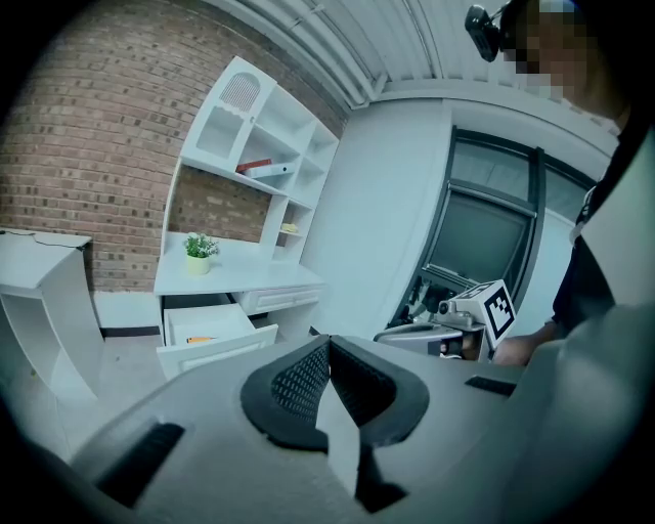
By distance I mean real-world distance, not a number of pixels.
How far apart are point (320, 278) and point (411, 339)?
1.038 meters

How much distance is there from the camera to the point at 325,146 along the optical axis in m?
1.197

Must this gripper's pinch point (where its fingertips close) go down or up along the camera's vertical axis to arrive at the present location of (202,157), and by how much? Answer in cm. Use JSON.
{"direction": "up", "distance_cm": 55.5}

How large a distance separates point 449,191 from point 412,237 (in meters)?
0.649

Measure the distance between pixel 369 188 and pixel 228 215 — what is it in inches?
46.81

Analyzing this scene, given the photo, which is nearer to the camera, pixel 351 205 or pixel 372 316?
pixel 372 316

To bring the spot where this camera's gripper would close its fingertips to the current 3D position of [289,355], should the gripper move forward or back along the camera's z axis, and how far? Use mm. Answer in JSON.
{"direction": "back", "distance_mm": 40}

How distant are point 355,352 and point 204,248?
2.564 ft

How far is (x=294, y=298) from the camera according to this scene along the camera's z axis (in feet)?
3.065

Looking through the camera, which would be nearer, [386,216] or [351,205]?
[386,216]

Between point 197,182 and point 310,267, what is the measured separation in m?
1.227

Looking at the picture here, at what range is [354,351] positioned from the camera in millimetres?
78

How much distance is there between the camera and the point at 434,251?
1.238 metres

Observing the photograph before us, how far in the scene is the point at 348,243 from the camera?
4.506 feet

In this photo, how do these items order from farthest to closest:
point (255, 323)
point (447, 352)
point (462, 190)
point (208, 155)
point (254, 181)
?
point (255, 323), point (462, 190), point (254, 181), point (208, 155), point (447, 352)

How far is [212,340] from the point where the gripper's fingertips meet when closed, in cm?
44.6

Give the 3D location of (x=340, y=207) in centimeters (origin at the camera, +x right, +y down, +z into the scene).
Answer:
(12.2, -50.6, 144.7)

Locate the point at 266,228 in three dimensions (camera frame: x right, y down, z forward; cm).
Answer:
(-48.7, -24.6, 117.5)

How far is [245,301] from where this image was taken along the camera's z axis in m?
0.693

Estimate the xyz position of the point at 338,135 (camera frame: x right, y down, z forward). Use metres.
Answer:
(0.121, -1.414, 1.483)

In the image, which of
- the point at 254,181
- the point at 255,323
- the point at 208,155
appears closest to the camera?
the point at 208,155

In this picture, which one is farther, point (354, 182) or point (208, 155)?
point (354, 182)

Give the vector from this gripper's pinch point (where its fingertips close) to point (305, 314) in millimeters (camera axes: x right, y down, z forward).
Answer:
(-195, 415, 1149)

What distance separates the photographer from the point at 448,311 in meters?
0.182

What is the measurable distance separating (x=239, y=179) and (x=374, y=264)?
3.779ft

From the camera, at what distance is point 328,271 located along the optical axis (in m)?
1.477

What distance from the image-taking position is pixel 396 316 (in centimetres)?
135.2
